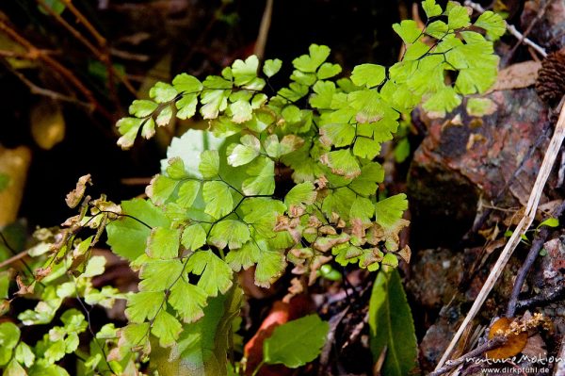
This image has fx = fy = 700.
What depth would a depth sensor at the camera report for the wet rock at <474, 164>?
52.0 centimetres.
What depth would a depth sensor at the camera report for the reddish fallen leaf at <510, 342>?
41.4 centimetres.
What depth would a depth sensor at the camera report for the point at <297, 146>?
45.3 centimetres.
What depth would a depth sensor at the camera report for the green leaflet at <296, 342>?
50.5 centimetres.
